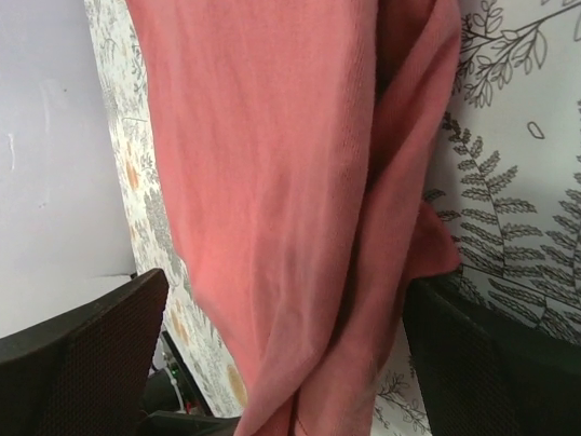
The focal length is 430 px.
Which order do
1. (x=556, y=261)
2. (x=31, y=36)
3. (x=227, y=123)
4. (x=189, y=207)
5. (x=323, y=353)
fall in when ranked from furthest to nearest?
(x=31, y=36)
(x=189, y=207)
(x=227, y=123)
(x=323, y=353)
(x=556, y=261)

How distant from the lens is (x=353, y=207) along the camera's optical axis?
0.111 meters

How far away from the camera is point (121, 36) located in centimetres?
45.4

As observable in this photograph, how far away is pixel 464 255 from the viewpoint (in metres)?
0.127

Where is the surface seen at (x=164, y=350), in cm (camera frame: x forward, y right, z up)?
(65.3, -19.5, -20.6)

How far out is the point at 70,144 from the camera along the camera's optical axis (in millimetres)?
689

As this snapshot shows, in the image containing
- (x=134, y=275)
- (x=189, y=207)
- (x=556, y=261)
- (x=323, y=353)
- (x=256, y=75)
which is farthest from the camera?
(x=134, y=275)

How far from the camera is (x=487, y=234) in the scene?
0.118 metres

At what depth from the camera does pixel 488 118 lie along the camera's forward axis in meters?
0.110

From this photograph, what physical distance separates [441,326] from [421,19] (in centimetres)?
7.9

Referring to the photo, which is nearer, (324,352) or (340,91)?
(340,91)

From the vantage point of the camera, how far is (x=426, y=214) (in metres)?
0.129

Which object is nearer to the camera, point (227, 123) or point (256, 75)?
point (256, 75)

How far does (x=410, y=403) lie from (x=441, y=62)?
0.127 meters

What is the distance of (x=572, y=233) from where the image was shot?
0.323ft

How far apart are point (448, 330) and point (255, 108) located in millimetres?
110

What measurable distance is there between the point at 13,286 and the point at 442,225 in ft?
2.555

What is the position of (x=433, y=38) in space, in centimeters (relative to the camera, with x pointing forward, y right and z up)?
(10.5, 3.5, 4.4)

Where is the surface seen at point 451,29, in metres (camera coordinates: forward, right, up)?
(0.104, 0.040, 0.046)

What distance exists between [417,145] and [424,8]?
34 millimetres

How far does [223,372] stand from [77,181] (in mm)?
471

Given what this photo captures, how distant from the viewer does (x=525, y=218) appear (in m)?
0.108

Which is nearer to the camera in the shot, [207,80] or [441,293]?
[441,293]
